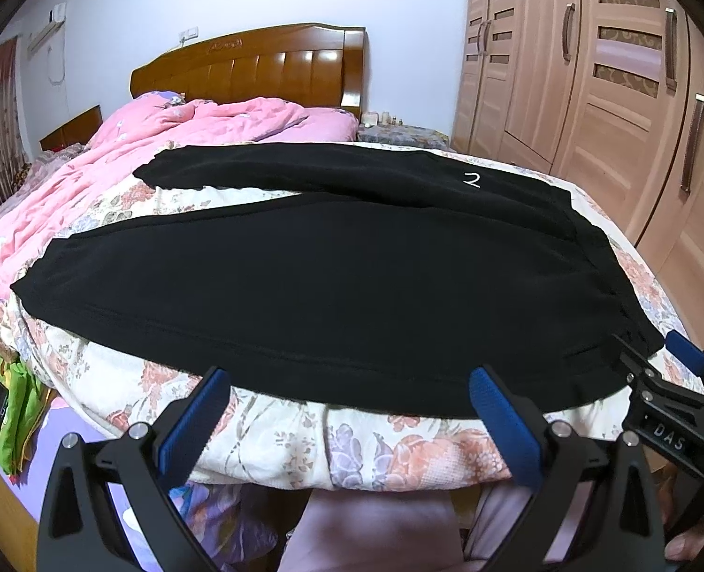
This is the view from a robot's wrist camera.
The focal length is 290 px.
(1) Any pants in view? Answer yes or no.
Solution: yes
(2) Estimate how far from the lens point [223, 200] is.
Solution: 37.4 centimetres
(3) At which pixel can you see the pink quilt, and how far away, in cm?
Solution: [118, 167], 66.9 centimetres
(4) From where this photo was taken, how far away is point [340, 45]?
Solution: 128.9 centimetres
